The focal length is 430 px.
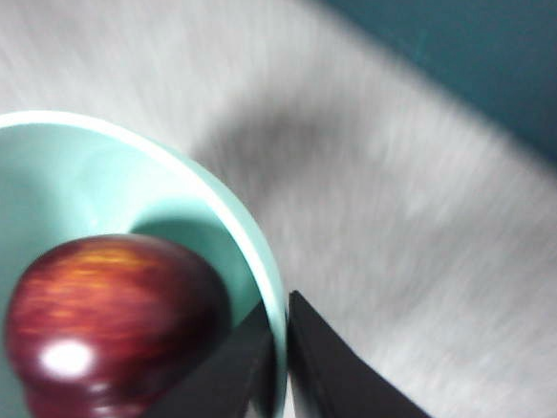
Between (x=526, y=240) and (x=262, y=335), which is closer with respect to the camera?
(x=262, y=335)

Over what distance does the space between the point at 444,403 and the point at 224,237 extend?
0.372ft

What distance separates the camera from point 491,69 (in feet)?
0.54

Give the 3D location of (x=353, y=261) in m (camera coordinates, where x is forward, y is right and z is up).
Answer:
(0.184, 0.032, -0.023)

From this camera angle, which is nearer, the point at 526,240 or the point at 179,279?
the point at 179,279

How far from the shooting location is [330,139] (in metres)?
0.19

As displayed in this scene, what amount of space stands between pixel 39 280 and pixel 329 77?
13.3 cm

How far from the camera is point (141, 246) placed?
12.3 centimetres

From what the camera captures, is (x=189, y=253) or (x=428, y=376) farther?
(x=428, y=376)

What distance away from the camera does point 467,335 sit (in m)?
0.17

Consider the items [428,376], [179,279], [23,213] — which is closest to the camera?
[179,279]

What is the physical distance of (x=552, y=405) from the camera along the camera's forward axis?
0.17 metres

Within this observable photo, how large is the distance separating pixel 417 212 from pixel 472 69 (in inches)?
2.34

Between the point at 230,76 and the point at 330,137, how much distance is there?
5.4cm

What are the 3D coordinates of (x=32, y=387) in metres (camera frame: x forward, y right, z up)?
(0.114, -0.065, -0.047)

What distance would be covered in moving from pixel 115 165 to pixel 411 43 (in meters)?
0.12

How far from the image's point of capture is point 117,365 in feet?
0.36

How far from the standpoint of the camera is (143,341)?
0.11 meters

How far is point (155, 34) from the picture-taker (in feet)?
0.68

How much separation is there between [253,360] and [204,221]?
7.5 cm

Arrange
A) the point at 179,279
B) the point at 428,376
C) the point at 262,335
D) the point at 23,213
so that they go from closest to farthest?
the point at 262,335, the point at 179,279, the point at 23,213, the point at 428,376

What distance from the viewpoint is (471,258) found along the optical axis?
17.2 cm

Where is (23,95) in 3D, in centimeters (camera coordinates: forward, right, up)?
(22.6, -13.3, 5.9)
